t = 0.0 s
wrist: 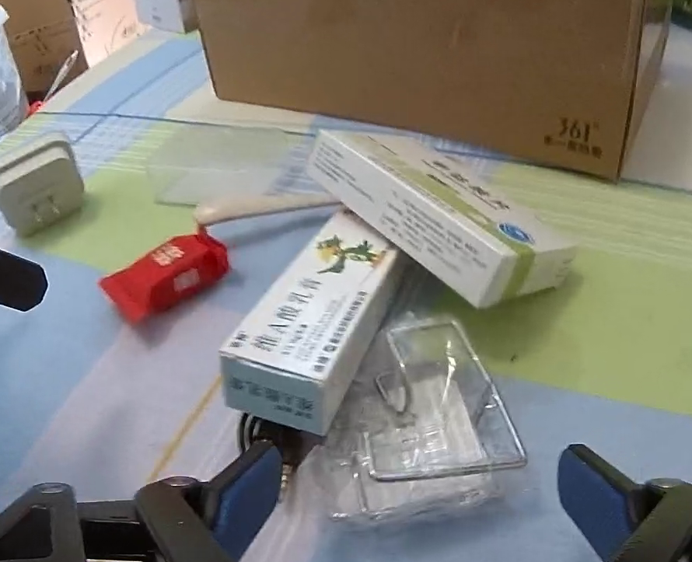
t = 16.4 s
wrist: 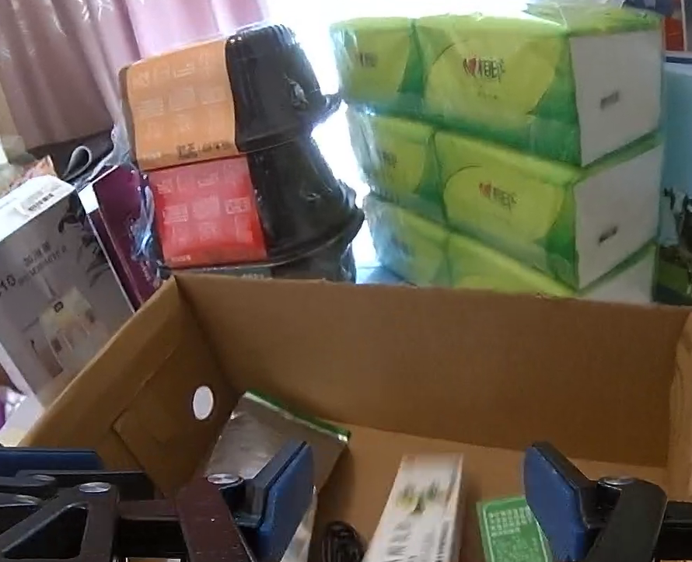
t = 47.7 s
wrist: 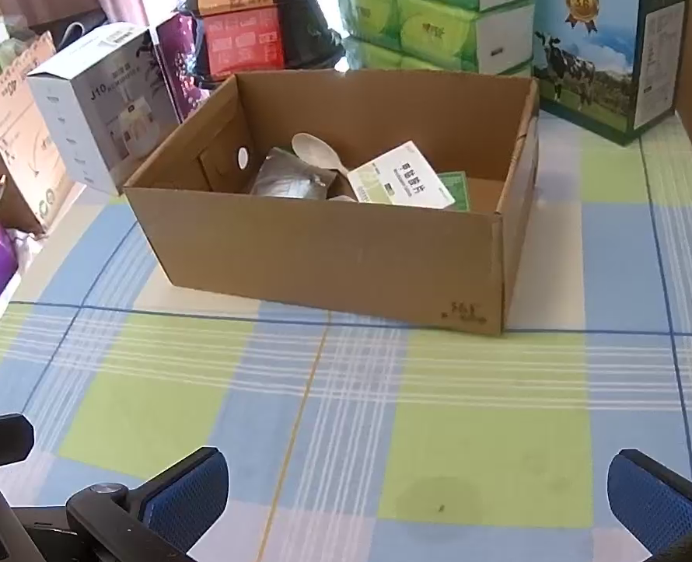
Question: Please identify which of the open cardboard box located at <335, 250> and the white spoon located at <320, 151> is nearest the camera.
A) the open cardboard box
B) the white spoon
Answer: A) the open cardboard box

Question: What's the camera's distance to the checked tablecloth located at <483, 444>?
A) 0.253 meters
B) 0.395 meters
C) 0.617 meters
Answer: B) 0.395 meters

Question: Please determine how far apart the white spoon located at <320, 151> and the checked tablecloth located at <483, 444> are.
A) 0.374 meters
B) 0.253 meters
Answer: A) 0.374 meters

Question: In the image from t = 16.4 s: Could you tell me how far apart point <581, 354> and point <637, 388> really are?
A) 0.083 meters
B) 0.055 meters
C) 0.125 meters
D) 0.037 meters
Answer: D) 0.037 meters

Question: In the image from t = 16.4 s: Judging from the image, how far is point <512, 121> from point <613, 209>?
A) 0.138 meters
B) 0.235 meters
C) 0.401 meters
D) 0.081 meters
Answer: D) 0.081 meters

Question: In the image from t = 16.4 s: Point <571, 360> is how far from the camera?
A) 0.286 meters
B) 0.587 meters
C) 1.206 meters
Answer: A) 0.286 meters

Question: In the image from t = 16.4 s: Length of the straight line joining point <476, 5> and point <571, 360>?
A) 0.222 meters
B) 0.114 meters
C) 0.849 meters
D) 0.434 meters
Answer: A) 0.222 meters

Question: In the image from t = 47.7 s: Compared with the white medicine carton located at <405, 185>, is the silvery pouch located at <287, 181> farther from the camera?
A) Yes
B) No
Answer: A) Yes

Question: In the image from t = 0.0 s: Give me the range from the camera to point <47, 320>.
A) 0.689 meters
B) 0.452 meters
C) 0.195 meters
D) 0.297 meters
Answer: D) 0.297 meters

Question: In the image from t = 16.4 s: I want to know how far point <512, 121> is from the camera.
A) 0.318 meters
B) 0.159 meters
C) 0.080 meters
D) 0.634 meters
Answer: A) 0.318 meters

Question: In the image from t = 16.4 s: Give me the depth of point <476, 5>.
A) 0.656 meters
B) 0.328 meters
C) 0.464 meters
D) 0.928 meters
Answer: B) 0.328 meters

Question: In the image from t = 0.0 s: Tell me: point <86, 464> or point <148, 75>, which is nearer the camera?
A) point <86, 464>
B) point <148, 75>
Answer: A) point <86, 464>

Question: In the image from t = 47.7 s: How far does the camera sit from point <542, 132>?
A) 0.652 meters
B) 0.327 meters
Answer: A) 0.652 meters

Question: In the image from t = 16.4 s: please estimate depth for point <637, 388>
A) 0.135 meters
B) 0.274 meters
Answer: B) 0.274 meters

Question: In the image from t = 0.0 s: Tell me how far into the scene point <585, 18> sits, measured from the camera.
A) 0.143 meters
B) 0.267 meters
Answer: B) 0.267 meters

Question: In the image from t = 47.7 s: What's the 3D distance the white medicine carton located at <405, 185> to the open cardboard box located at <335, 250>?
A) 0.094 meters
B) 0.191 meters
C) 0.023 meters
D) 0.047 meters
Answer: A) 0.094 meters

